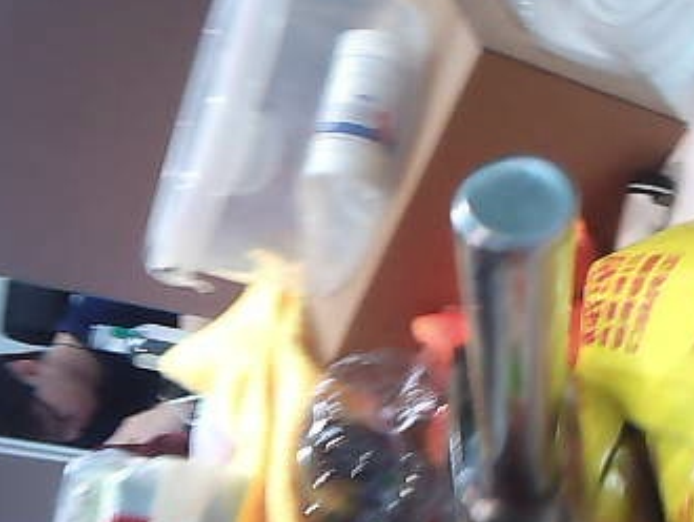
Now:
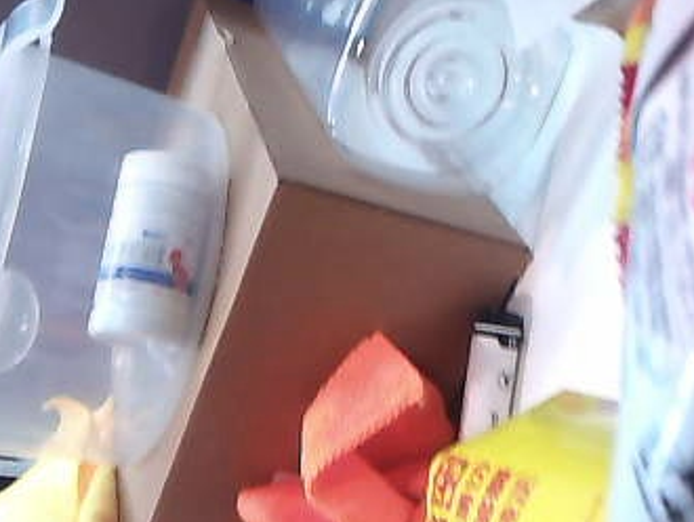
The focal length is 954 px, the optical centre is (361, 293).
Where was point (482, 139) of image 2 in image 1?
[655, 26]
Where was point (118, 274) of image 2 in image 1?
[334, 128]
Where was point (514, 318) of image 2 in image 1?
[666, 182]
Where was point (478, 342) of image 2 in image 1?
[632, 197]
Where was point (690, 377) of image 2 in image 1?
out of view
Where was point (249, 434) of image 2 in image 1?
[430, 268]
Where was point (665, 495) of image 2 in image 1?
out of view
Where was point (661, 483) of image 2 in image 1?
out of view
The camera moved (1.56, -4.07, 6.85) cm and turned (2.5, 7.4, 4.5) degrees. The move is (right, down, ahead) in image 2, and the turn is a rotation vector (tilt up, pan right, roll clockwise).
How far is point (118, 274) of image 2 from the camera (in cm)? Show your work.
Match in image 1: (334, 128)
Lens distortion: small
Corrected for the turn = (334, 128) rotated by (-2.5, -7.4, -4.5) degrees = (199, 176)
Parallax in y = 176 − 274 = -98 px
Pixels from centre = 176 − 293 = -117 px
Depth = (focal length × move down − pixels from centre × move ahead) ÷ parallax = (954 × (-4.07) − (-117) × 6.85) ÷ (-98) = (-3882.78 − (-801.45)) ÷ (-98) = -3081.33 ÷ (-98) = 31.4 cm
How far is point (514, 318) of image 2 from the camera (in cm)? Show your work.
Match in image 1: (666, 182)
Lens distortion: small
Corrected for the turn = (666, 182) rotated by (-2.5, -7.4, -4.5) degrees = (526, 209)
Parallax in y = 209 − 318 = -109 px
Pixels from centre = 209 − 293 = -84 px
Depth = (focal length × move down − pixels from centre × move ahead) ÷ parallax = (954 × (-4.07) − (-84) × 6.85) ÷ (-109) = (-3882.78 − (-575.4)) ÷ (-109) = -3307.38 ÷ (-109) = 30.3 cm
